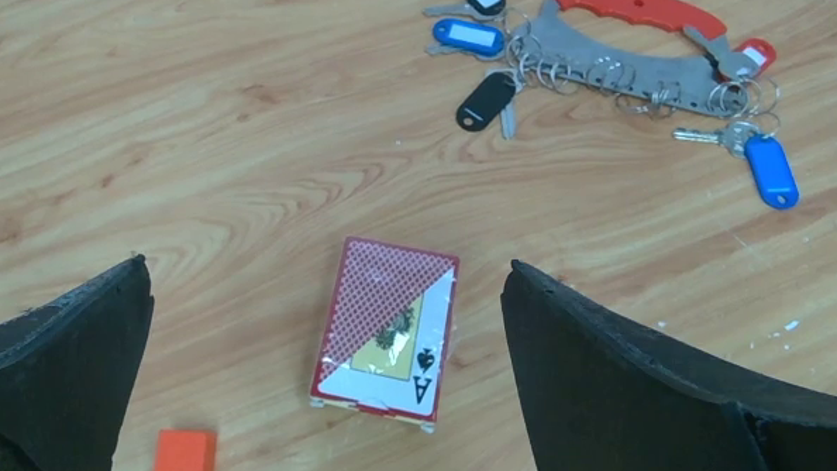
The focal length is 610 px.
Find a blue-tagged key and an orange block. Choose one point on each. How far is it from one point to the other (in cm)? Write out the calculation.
Blue-tagged key: pixel (770, 172), depth ≈ 36.4 cm
Orange block: pixel (183, 457), depth ≈ 30.1 cm
Gap in the image plane ≈ 36.7 cm
Depth gap = 36.4 - 30.1 = 6.3 cm
Distance = sqrt(gap in the image plane^2 + depth gap^2) = sqrt(36.7^2 + 6.3^2) = 37.2 cm
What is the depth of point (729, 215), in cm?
36.0
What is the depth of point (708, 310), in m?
0.34
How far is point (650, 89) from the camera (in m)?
0.39
